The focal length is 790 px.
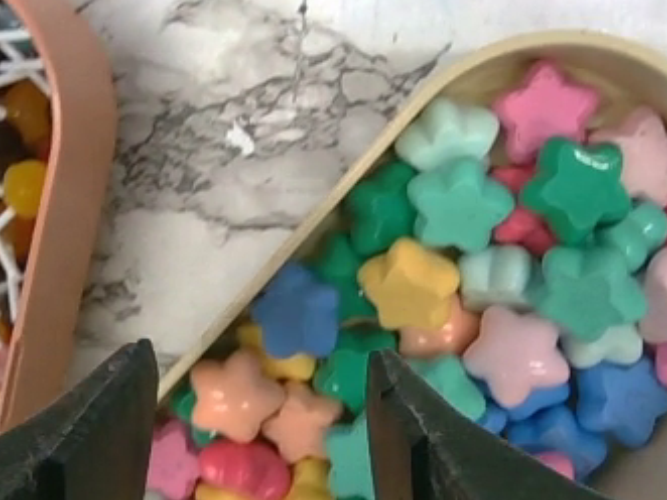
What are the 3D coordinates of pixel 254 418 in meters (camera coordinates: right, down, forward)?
(-0.020, 0.042, 0.196)

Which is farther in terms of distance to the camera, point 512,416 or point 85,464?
point 512,416

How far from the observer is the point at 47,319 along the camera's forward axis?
19.6 centimetres

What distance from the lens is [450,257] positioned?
192 millimetres

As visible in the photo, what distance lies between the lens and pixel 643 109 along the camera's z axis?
0.182 m

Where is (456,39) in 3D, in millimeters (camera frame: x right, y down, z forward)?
(31, -53, 201)

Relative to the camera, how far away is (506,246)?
0.188 meters

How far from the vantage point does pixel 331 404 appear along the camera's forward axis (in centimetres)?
20.2

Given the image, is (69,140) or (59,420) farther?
(69,140)

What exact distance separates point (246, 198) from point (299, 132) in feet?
0.075

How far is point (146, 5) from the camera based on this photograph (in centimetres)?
20.8

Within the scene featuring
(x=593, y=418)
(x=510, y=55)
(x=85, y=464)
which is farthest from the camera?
(x=593, y=418)

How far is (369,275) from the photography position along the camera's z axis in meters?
0.187

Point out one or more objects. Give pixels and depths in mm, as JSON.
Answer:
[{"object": "candies", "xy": [484, 253], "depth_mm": 189}]

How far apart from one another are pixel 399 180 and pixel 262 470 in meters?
0.081

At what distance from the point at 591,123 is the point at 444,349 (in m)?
0.063

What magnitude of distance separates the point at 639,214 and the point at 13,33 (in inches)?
5.98

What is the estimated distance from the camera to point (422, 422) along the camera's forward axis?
0.105 metres
